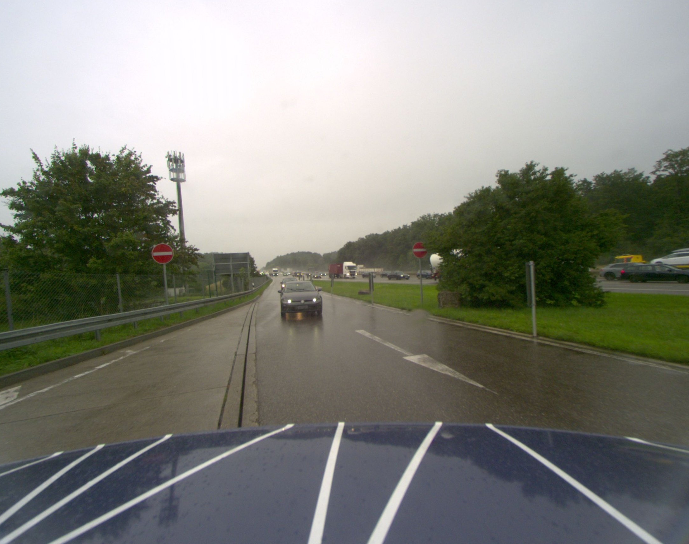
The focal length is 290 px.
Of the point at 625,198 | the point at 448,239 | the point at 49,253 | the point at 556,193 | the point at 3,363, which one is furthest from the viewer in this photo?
the point at 625,198

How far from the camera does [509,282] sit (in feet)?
33.3

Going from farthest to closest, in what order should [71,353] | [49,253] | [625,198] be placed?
1. [625,198]
2. [49,253]
3. [71,353]

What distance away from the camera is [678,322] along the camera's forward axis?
7.53 m

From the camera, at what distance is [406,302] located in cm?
1553

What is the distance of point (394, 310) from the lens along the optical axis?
13116mm

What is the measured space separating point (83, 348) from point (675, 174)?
10634 centimetres

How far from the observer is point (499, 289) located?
10.6 meters

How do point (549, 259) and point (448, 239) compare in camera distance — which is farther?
point (448, 239)

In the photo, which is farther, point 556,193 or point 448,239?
point 448,239

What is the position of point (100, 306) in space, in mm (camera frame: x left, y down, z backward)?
(13161, 1873, -15372)

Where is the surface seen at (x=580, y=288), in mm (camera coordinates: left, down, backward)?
(-8252, 591, -10144)

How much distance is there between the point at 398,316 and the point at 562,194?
6823mm

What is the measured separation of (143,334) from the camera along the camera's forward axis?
8.42 m

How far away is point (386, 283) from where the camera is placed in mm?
35867

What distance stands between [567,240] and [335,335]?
8347mm

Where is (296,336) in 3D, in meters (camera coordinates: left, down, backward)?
(1.39, 1.88, -8.31)

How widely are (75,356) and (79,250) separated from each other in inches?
387

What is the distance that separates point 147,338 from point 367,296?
13677mm

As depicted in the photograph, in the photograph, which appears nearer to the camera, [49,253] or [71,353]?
[71,353]

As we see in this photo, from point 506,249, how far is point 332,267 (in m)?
66.8

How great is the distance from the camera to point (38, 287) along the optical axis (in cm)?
1237

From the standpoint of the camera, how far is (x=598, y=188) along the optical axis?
81.2 m
